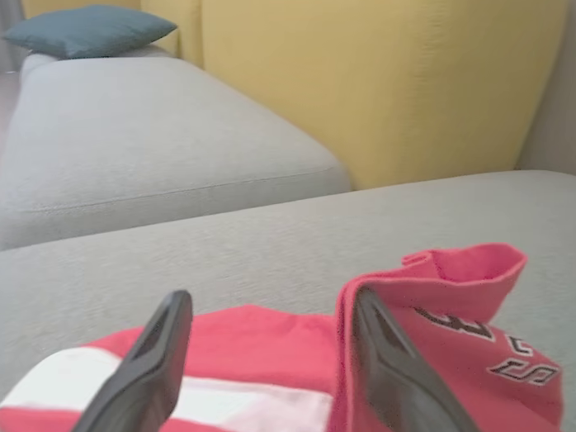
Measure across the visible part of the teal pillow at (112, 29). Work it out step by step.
Physical size ≈ 63.5 cm
Endpoints: (4, 35), (175, 27)
Apparent size = √((175 - 4)² + (35 - 27)²) = 171 px
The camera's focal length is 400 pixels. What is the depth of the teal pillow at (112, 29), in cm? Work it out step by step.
Distance = focal length · physical size / apparent size = 400 · 63.5 / 171 = 148.5 cm
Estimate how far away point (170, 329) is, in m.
0.087
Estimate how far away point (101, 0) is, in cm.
224.3
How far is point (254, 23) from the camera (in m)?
1.015
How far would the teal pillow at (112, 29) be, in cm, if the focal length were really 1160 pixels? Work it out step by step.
Distance = focal length · physical size / apparent size = 1160 · 63.5 / 171 = 430.8 cm
